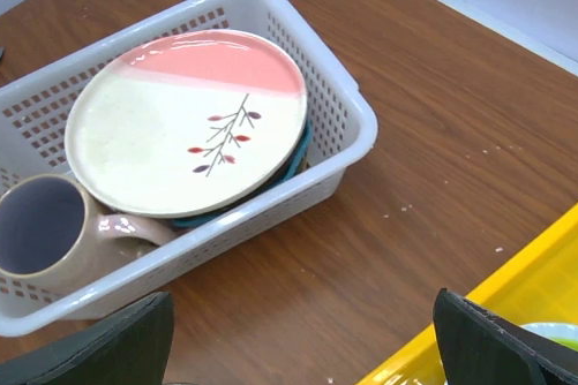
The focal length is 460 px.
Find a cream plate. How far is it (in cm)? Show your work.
Pixel: (190, 119)
Edge pixels: (66, 145), (306, 105)
Size in the image = √((306 - 66)² + (145 - 105)²) = 243 px
Physical size ≈ 20.7 cm
Depth = focal length × physical size / size in the image = 460 × 20.7 / 243 = 39.2 cm
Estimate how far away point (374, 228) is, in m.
0.442
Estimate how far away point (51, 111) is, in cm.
46.5
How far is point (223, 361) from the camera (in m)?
0.406
